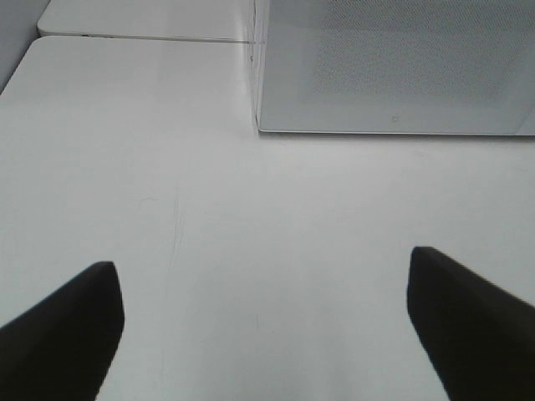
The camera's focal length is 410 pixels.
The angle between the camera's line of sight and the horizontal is 50 deg.
